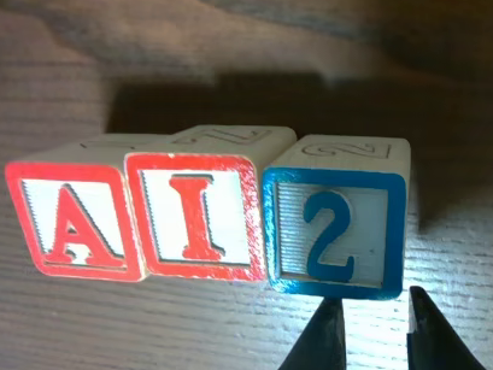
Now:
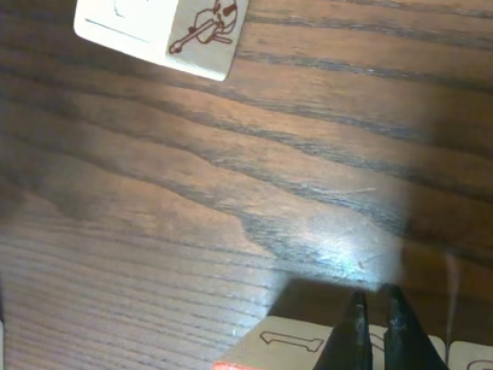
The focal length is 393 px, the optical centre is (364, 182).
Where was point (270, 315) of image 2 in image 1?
[109, 133]
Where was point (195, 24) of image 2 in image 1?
out of view
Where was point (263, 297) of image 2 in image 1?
[94, 113]
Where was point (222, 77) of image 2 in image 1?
out of view
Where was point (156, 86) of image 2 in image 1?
out of view
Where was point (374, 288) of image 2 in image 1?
[216, 83]
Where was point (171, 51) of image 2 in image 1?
out of view
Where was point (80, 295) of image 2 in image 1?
out of view
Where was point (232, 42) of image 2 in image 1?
out of view
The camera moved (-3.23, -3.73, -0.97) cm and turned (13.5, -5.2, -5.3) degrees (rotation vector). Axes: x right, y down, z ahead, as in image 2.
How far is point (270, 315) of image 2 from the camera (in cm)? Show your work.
In image 1: (109, 133)
Lens distortion: small
Corrected for the turn = (109, 133) rotated by (-13.5, 5.2, 5.3) degrees = (160, 206)
Parallax in x = 160 − 270 = -110 px
Pixels from centre = 160 − 364 = -204 px
Depth = (focal length × move right − pixels from centre × move ahead) / parallax = (393 × (-3.23) − (-204) × (-0.97)) / (-110) = (-1269.39 − 197.88) / (-110) = -1467.27 / (-110) = 13.3 cm
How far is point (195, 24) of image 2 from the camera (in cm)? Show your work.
In image 1: out of view, so can't triangulate
Depth by eye ≈ 10.5 cm
